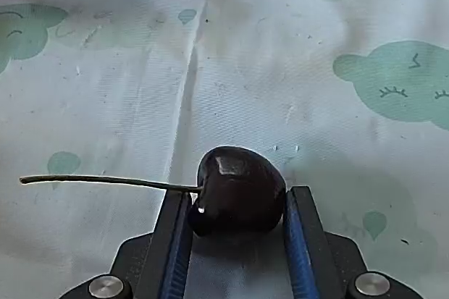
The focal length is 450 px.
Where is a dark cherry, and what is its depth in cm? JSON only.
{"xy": [240, 191], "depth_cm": 10.9}
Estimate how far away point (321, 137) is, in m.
0.14
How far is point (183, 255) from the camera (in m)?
0.10
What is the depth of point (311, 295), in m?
0.07
